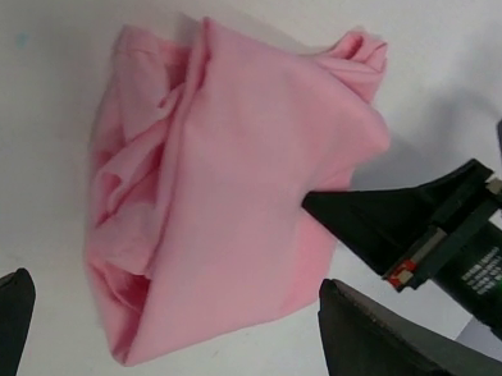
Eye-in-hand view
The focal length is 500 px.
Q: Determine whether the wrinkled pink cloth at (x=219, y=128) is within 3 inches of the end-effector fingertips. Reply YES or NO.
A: NO.
